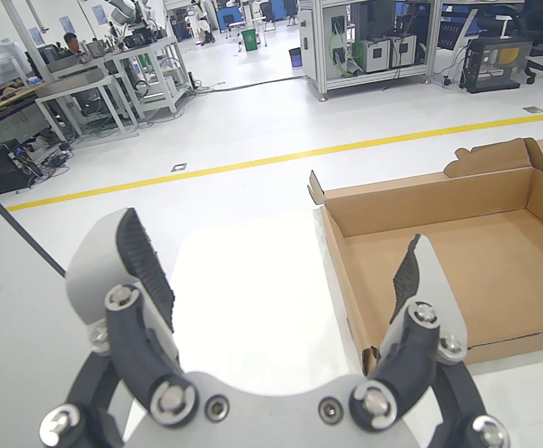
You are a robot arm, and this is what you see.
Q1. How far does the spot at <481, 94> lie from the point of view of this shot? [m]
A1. around 2.343 metres

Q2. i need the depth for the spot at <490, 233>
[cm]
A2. around 36.7 centimetres

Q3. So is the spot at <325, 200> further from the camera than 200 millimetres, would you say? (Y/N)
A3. Y

